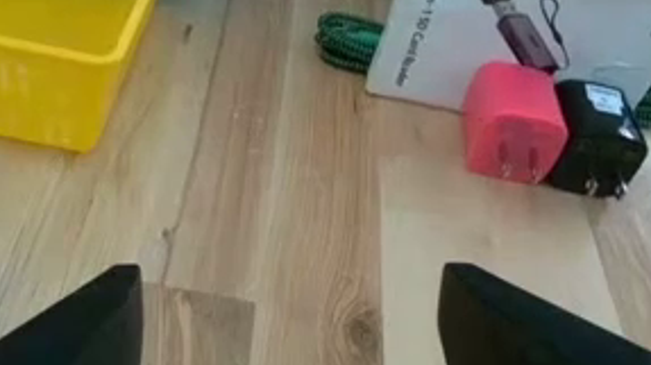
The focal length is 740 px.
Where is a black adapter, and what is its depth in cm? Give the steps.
Position in the image: (606, 150)
Edge pixels: (593, 196), (605, 88)
Span in the image = √((605 - 593)² + (196 - 88)²) = 109 px
Real span ≈ 4.6 cm
Distance = focal length × real span / span in the image = 740 × 4.6 / 109 = 31.2 cm
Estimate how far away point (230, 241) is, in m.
0.268
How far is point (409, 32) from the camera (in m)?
0.326
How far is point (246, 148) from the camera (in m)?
0.306
